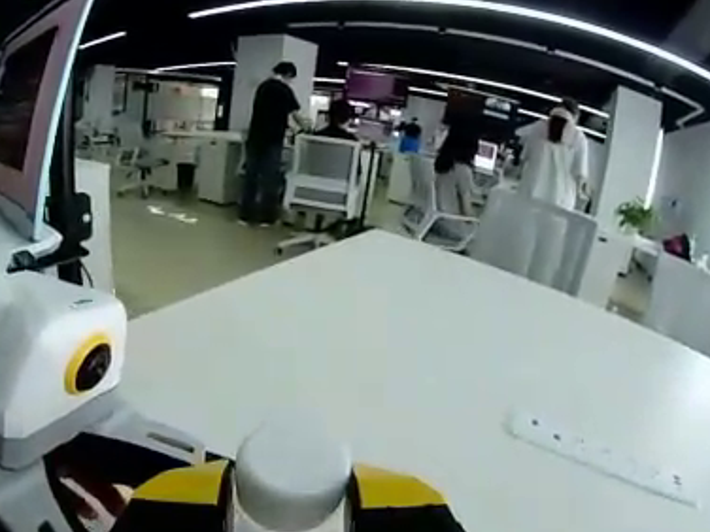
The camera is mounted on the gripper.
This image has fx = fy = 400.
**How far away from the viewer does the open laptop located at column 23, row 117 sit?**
approx. 0.27m

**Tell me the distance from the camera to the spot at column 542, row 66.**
approx. 4.68m

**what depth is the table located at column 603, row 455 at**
approx. 0.36m

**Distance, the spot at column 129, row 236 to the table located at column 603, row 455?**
approx. 3.11m

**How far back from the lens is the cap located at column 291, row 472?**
approx. 0.10m

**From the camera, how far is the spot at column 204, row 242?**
approx. 2.84m

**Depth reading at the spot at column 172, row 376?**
approx. 0.37m

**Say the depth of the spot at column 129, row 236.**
approx. 2.70m

